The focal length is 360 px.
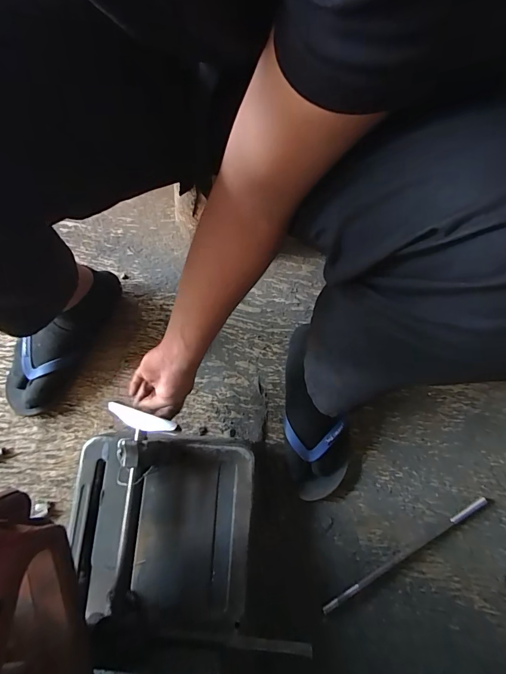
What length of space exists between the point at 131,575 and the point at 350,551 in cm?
32.1

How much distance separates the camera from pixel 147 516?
49.5 centimetres

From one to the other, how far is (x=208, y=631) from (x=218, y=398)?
31.5 cm

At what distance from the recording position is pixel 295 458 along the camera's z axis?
0.554 meters

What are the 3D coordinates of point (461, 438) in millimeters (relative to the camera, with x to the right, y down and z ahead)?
(348, 169, 595)

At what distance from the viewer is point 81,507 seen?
49.5cm

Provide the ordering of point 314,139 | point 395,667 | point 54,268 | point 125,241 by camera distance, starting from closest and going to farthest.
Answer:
point 314,139
point 54,268
point 395,667
point 125,241

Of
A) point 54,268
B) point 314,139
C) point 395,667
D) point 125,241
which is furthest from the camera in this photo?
point 125,241

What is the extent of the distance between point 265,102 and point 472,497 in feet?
2.053

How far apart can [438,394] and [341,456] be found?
0.676 ft

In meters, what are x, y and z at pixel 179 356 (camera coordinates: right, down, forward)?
(-0.089, 0.024, 0.436)

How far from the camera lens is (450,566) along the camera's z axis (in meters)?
0.543

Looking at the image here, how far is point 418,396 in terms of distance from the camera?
2.008 ft

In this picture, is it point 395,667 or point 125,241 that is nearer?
point 395,667

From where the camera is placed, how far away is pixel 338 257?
25.8 cm

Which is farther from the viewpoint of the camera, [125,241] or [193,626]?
[125,241]

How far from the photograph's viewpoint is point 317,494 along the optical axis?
549 mm

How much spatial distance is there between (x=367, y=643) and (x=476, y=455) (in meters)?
0.327

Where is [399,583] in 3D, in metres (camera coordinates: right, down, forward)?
(0.221, 0.371, 0.537)

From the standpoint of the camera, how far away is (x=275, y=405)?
0.607m

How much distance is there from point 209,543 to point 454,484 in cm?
39.6

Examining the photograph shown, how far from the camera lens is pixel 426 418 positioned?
1.979ft
